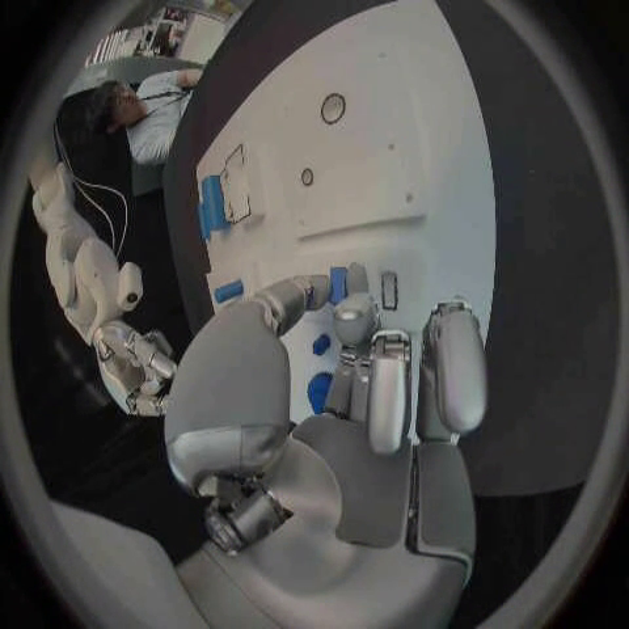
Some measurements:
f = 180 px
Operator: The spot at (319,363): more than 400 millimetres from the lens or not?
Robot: no
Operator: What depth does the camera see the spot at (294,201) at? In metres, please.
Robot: 0.149 metres.
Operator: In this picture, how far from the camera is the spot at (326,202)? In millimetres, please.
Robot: Close to 132 millimetres.
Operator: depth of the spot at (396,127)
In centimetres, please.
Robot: Close to 8.9 centimetres.
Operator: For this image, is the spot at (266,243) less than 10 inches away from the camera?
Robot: yes
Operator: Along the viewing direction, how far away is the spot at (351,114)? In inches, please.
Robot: Estimated at 3.9 inches.
